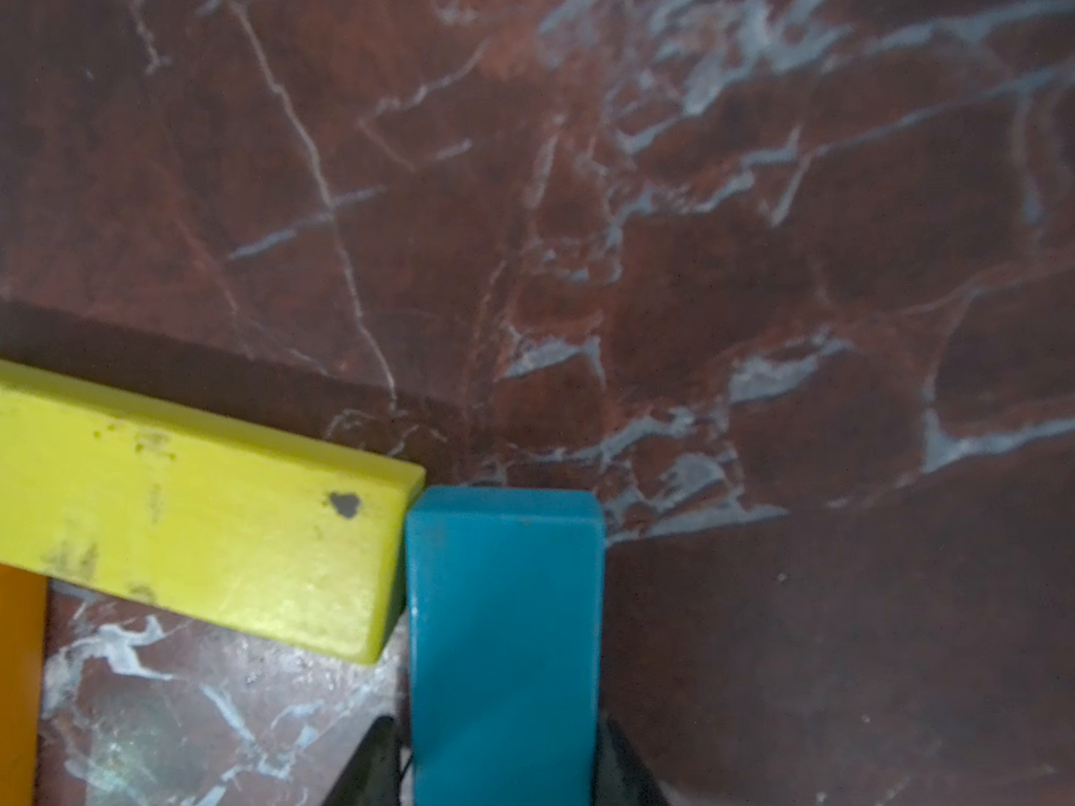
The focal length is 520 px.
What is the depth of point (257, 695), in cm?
10.3
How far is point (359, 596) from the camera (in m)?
0.081
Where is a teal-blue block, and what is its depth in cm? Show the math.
Pixel: (503, 552)
Endpoints: (411, 694), (597, 694)
Apparent size = 597 - 411 = 186 px
Real size ≈ 2.8 cm
Depth = focal length × real size / apparent size = 520 × 2.8 / 186 = 7.8 cm
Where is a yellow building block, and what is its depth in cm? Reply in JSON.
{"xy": [225, 520], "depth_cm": 8.1}
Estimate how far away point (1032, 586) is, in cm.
8.4
